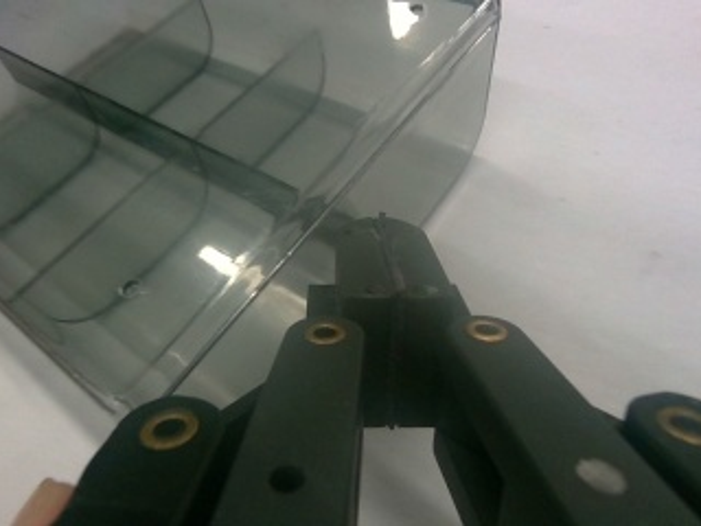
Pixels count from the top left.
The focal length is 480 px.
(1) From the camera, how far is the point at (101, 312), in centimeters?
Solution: It's about 13.7 cm away.
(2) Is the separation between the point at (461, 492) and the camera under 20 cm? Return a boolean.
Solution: true
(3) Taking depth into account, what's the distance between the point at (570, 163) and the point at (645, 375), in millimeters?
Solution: Looks like 69 mm.
